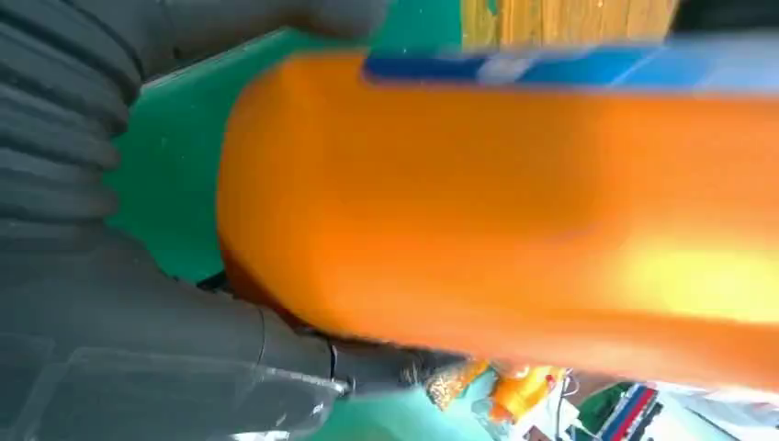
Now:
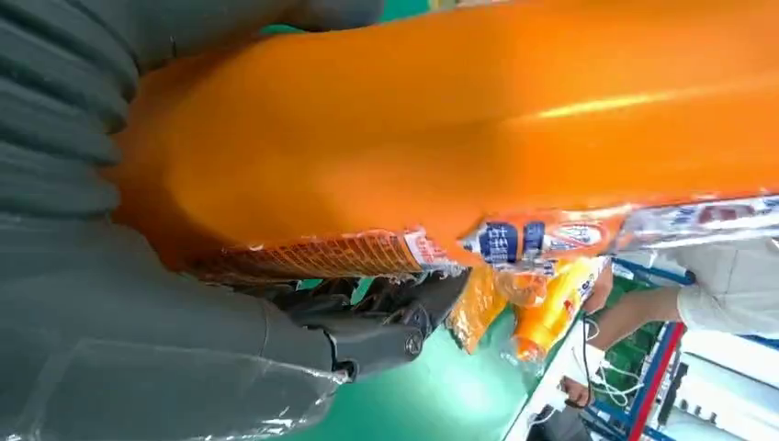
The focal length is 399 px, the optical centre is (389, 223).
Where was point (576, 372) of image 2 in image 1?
[546, 423]
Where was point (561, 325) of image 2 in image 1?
[537, 399]
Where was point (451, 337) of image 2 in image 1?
[426, 396]
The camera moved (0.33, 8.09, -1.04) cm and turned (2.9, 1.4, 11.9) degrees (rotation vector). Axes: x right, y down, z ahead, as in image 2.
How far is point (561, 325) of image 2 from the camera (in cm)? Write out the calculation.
Same point in image 1: (537, 399)
Lens distortion: small
Without the rotation = (537, 399) rotated by (-2.9, -1.4, -11.9) degrees = (565, 388)
Shift in y = 388 − 325 = 63 px
Pixels from centre = 388 − 223 = 165 px
Depth = (focal length × move down − pixels from centre × move ahead) / shift = (399 × 8.09 − 165 × (-1.04)) / 63 = (3227.91 − (-171.6)) / 63 = 3399.51 / 63 = 54.0 cm
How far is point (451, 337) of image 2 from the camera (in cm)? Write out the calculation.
Same point in image 1: (426, 396)
Lens distortion: small
Without the rotation = (426, 396) rotated by (-2.9, -1.4, -11.9) degrees = (455, 409)
Shift in y = 409 − 337 = 72 px
Pixels from centre = 409 − 223 = 186 px
Depth = (focal length × move down − pixels from centre × move ahead) / shift = (399 × 8.09 − 186 × (-1.04)) / 72 = (3227.91 − (-193.44)) / 72 = 3421.35 / 72 = 47.5 cm
